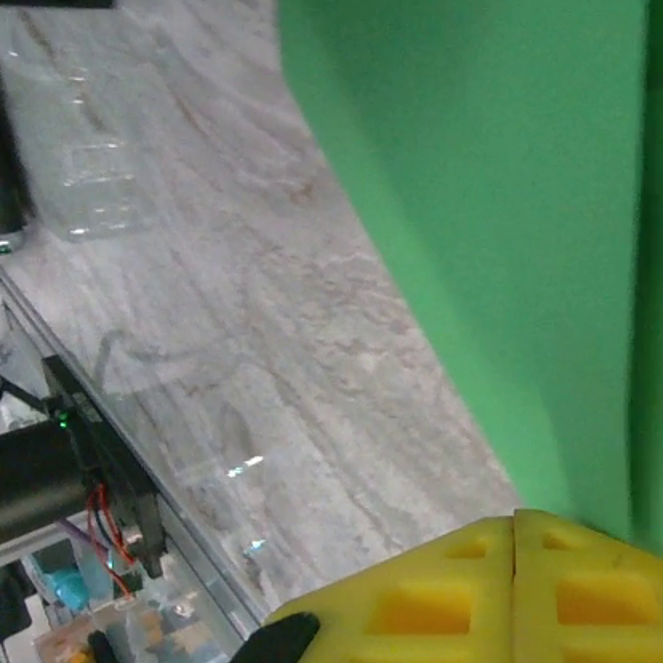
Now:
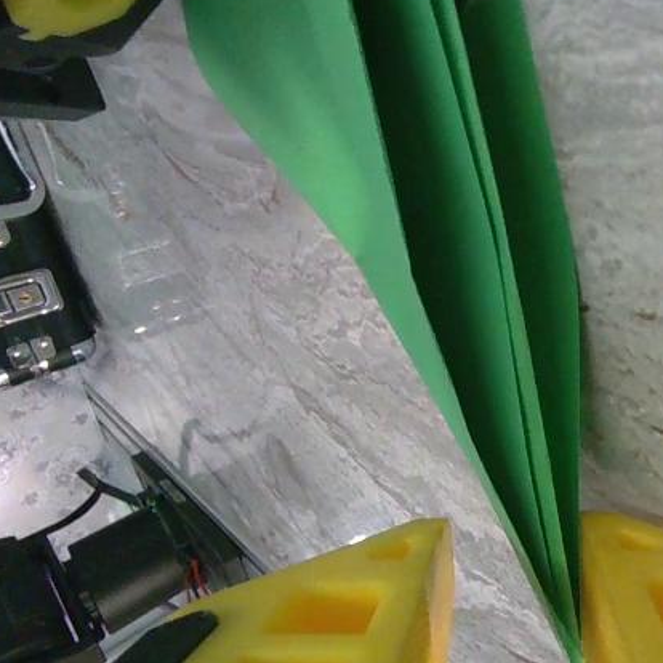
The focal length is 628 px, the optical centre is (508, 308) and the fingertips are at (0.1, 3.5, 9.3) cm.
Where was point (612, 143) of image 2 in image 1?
out of view
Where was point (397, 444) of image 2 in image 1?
[390, 475]
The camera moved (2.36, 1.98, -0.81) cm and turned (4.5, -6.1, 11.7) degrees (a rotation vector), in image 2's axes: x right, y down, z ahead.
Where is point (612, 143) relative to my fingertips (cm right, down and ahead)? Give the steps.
In image 1: out of view, so can't triangulate
Depth ≈ 7.5 cm
Right of the camera = (x - centre x) * depth / focal length = (612 - 508) * 7.5 / 628 = 1.2 cm
Down from the camera = (y - centre y) * depth / focal length = (143 - 308) * 7.5 / 628 = -2.0 cm
Offset = (right, down, depth) - fingertips = (1.2, -2.0, 7.5) - (0.1, 3.5, 9.3) = (1.1, -5.5, -1.8) cm
Would closing now pinch that exact spot? no
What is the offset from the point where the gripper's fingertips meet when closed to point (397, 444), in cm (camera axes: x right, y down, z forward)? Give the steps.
In image 1: (390, 475)
Lens distortion: small
With the camera's turn undone = (390, 475) rotated by (-4.5, 6.1, -11.7) degrees = (497, 541)
Parallax in x = 497 - 397 = 100 px
Pixels from centre = 497 - 508 = -11 px
Depth = (focal length * move right - pixels from centre * move ahead) / parallax = (628 * 2.36 - (-11) * (-0.81)) / 100 = (1482.08 - 8.91) / 100 = 1473.17 / 100 = 14.7 cm
Right of the camera = (x - centre x) * depth / focal length = (397 - 508) * 14.7 / 628 = -2.6 cm
Down from the camera = (y - centre y) * depth / focal length = (444 - 308) * 14.7 / 628 = 3.2 cm
Offset = (right, down, depth) - fingertips = (-2.6, 3.2, 14.7) - (0.1, 3.5, 9.3) = (-2.7, -0.3, 5.4) cm
Would closing now pinch that exact spot? no
